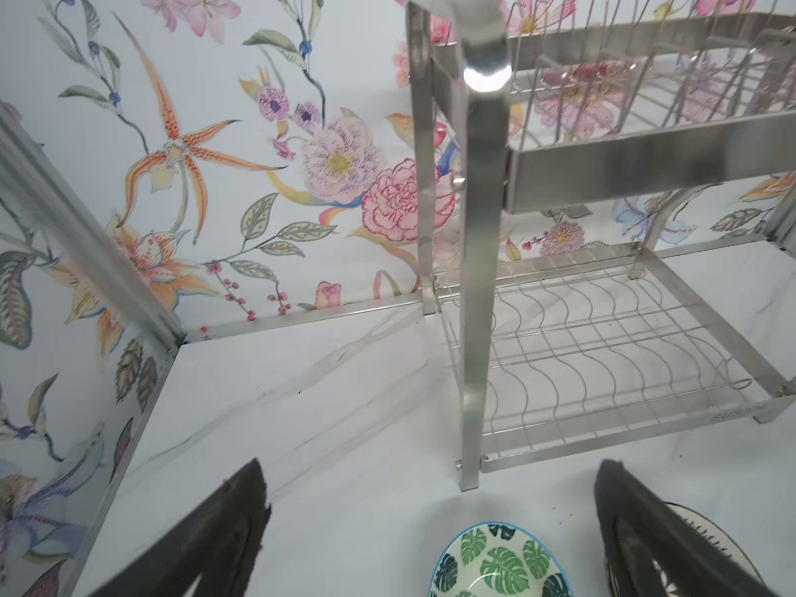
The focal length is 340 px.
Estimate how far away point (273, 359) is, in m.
0.528
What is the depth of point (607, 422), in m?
0.428
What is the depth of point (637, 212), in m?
0.649
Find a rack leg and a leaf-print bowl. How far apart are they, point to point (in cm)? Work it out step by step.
Rack leg: pixel (421, 154), depth: about 34.2 cm
Leaf-print bowl: pixel (494, 562), depth: about 32.2 cm
Gap across the image: about 38.1 cm
Depth gap = 34.2 - 32.2 = 2.0 cm
Straight-line distance = sqrt(gap across the image^2 + depth gap^2) = sqrt(38.1^2 + 2.0^2) = 38.2 cm
